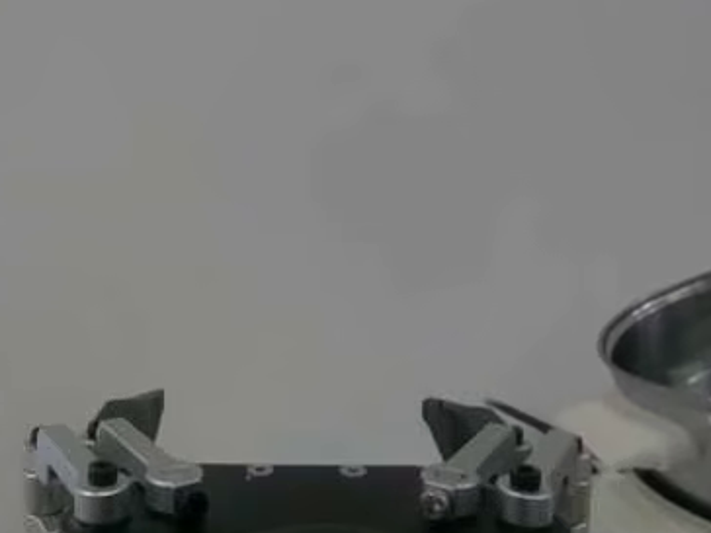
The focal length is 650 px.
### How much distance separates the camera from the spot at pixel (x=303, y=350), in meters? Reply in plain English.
The distance between the lens and the spot at pixel (x=303, y=350) is 0.694 meters.

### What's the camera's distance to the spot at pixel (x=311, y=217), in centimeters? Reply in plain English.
The spot at pixel (x=311, y=217) is at a depth of 68.3 centimeters.

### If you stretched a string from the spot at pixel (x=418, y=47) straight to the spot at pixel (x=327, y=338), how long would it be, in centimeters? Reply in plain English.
The distance of the spot at pixel (x=418, y=47) from the spot at pixel (x=327, y=338) is about 31.7 centimeters.

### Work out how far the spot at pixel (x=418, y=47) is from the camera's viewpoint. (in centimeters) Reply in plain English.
The distance from the camera to the spot at pixel (x=418, y=47) is 67.9 centimeters.

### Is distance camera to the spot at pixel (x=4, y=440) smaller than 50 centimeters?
No.

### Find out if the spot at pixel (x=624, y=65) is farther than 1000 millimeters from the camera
No.

